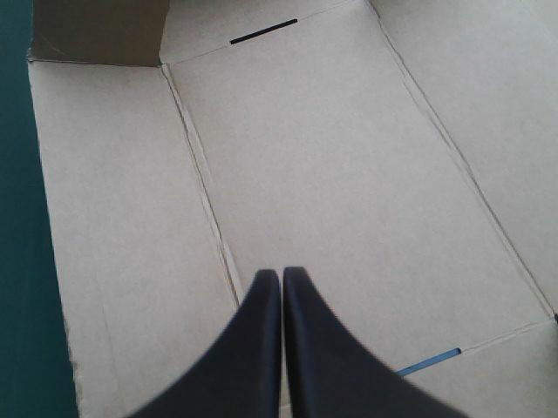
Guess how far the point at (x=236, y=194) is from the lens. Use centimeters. about 30.1 cm
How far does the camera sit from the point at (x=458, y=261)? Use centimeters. about 27.2 cm
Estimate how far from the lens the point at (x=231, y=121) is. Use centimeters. about 32.3 cm
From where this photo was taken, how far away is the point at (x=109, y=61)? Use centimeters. about 34.9 cm
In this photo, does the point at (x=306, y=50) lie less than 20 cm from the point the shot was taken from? no
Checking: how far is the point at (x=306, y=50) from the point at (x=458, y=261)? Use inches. about 7.7 in
